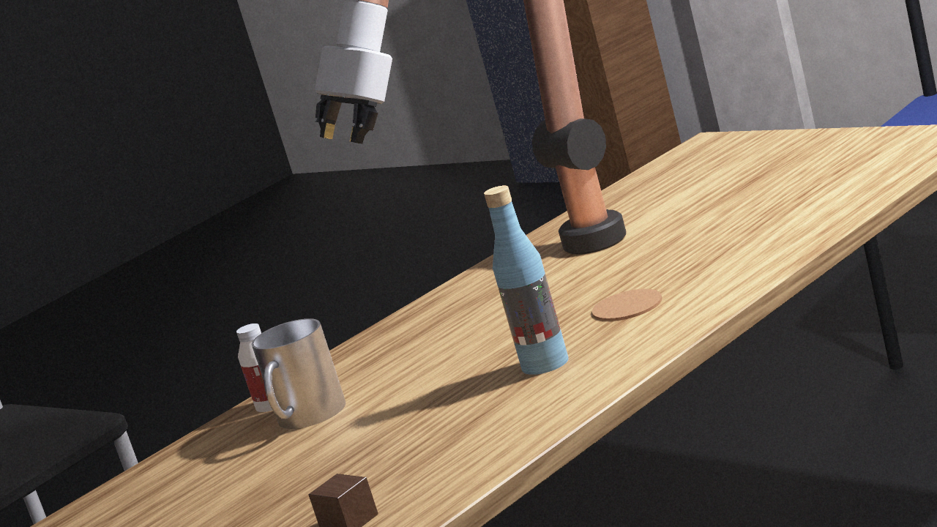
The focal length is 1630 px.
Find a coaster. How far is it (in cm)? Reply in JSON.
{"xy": [626, 304], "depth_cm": 212.8}
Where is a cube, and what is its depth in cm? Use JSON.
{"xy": [343, 502], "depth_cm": 170.9}
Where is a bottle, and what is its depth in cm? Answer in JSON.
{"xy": [524, 290], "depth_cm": 196.2}
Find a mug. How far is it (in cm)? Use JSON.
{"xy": [299, 373], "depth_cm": 202.2}
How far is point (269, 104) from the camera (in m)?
6.514
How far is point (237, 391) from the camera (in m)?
4.324
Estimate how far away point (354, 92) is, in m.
2.097
